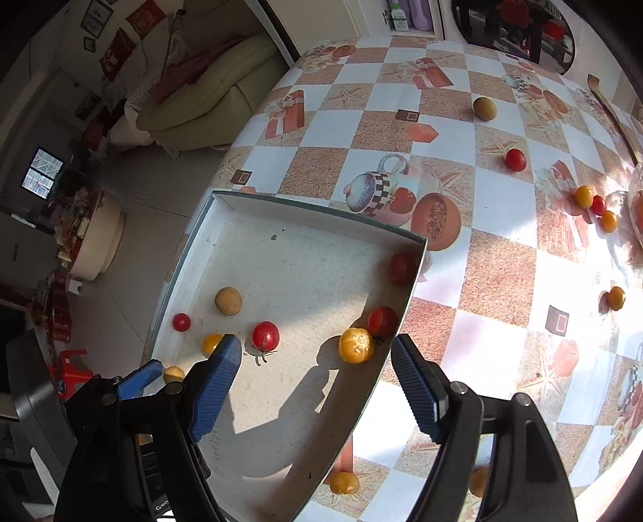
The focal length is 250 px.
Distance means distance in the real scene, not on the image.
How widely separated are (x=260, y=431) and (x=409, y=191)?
0.24 metres

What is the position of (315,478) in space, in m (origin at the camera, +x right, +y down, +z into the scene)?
(0.000, 0.169, 0.153)

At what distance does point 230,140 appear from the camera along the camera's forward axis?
1.04 meters

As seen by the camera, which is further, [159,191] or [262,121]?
[159,191]

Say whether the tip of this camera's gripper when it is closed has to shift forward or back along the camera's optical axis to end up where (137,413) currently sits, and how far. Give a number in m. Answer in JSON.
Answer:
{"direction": "back", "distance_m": 0.070}

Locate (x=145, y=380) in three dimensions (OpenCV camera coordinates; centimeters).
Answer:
(-15.4, 9.7, 17.0)

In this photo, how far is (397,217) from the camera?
0.19 metres

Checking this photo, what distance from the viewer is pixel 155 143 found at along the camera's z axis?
1.80 m

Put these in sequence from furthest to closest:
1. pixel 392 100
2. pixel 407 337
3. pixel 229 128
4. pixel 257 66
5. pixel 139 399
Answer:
pixel 229 128
pixel 257 66
pixel 392 100
pixel 407 337
pixel 139 399

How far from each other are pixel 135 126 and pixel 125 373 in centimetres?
174.2

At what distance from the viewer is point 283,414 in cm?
17.7

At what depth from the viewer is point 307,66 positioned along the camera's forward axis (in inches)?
12.03

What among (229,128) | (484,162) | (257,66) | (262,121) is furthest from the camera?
(229,128)

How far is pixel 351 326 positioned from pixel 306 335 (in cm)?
3.7

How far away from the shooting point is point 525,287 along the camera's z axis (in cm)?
13.8

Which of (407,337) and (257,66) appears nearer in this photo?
(407,337)

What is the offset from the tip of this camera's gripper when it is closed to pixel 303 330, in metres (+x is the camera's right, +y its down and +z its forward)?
(-0.010, 0.008, 0.063)

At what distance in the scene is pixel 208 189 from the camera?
287 millimetres

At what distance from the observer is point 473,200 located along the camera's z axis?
17.1cm

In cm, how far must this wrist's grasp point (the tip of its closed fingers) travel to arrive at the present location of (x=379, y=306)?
6.8

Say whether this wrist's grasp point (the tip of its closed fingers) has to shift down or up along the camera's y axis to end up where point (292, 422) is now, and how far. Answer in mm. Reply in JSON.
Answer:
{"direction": "down", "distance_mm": 83}

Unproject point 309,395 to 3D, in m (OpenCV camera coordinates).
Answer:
(-0.005, 0.094, 0.176)

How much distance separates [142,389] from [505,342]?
30.1cm

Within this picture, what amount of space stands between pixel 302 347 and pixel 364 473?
11.9cm

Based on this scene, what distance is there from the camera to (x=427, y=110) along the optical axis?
210 mm

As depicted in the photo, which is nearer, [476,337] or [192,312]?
[476,337]

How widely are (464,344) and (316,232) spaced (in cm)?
15.0
